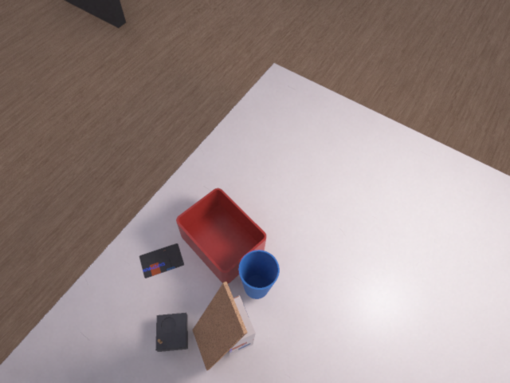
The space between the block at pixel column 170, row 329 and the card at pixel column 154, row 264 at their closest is 8.7 cm.
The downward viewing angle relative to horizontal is 60°.
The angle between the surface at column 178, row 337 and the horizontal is 0°.
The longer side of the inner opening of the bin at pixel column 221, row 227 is 15.1 cm.
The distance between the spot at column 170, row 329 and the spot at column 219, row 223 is 24.5 cm.
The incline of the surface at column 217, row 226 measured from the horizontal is 0°.
